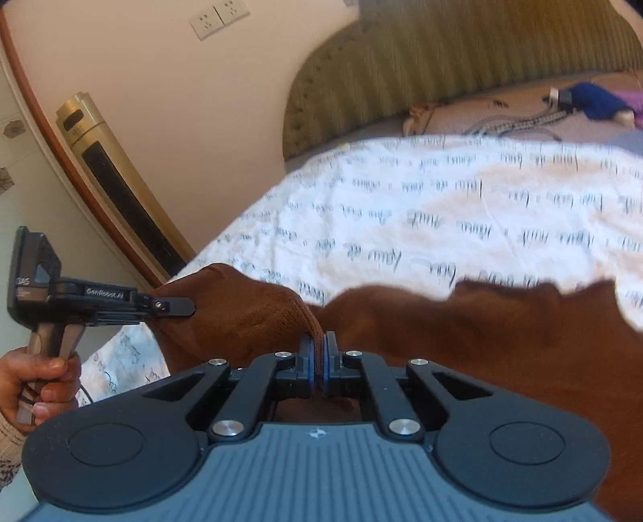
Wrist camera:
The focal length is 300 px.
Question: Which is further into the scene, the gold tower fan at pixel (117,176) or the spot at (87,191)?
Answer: The spot at (87,191).

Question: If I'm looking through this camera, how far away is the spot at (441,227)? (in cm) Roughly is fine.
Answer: ~35 cm.

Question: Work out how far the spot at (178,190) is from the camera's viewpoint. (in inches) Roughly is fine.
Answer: ~36 in.

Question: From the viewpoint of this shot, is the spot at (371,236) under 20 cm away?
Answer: No.

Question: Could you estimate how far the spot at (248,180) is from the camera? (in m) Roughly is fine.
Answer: ~0.95 m.

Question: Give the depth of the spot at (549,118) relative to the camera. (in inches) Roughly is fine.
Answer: ~22 in.

